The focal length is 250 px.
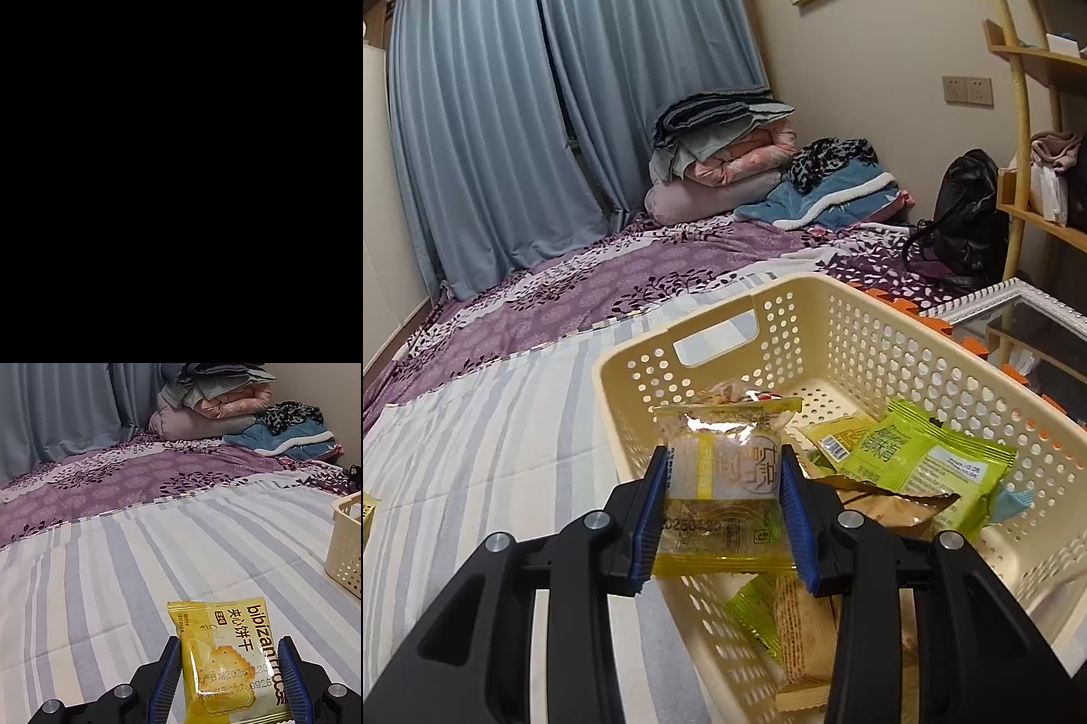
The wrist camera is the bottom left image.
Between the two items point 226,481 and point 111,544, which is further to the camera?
point 226,481

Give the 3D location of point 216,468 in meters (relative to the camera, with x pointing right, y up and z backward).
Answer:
(0.132, 0.299, -0.971)

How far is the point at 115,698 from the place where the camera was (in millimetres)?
71

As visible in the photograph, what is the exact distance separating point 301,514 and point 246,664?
1.455 ft

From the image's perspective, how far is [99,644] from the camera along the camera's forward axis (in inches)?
10.23

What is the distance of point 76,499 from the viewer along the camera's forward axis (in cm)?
81.6

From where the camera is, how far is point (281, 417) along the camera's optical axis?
3.767 feet

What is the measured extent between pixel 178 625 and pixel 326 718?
8.5cm

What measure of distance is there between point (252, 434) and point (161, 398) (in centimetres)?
60.7

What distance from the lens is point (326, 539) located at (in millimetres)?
382

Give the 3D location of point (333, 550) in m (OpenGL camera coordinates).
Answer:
(0.200, -0.004, -0.290)

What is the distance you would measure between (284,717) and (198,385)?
4.589 ft

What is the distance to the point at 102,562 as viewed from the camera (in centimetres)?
39.3

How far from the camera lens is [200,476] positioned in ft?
2.949

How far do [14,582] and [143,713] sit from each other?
0.431 m

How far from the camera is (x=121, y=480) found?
91.2cm

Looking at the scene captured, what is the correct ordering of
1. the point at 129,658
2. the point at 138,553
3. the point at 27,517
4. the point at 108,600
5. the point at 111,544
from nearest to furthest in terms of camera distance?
the point at 129,658 → the point at 108,600 → the point at 138,553 → the point at 111,544 → the point at 27,517

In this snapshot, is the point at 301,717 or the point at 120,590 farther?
the point at 120,590

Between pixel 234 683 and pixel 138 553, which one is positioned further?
pixel 138 553

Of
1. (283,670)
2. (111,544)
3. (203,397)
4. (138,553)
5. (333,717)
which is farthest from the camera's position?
(203,397)

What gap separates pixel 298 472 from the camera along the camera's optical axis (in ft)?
2.984

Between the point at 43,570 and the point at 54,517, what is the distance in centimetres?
38.2

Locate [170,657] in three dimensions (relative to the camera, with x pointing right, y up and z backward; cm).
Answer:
(-0.5, -4.7, -9.9)
